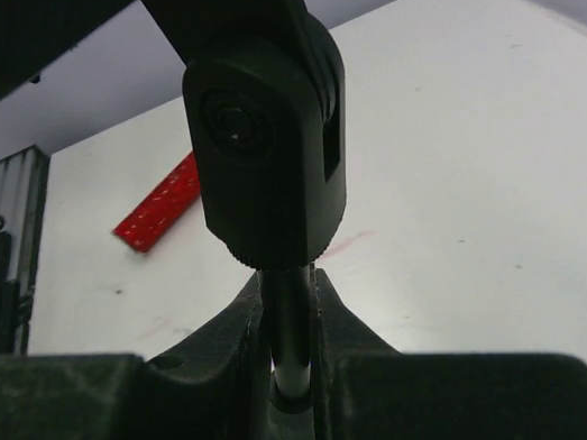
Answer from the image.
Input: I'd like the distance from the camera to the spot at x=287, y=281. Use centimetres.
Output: 10 centimetres.
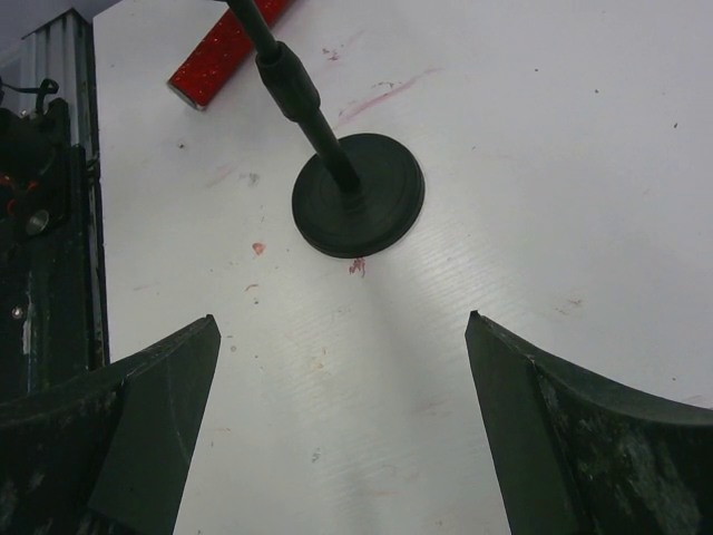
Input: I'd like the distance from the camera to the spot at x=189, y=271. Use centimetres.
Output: 38 centimetres.
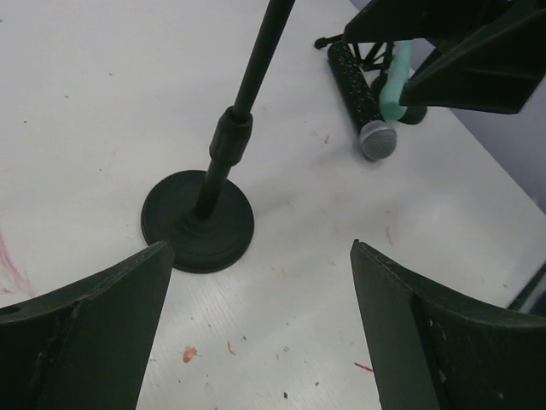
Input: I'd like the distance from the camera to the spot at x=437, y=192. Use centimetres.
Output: 49 centimetres.
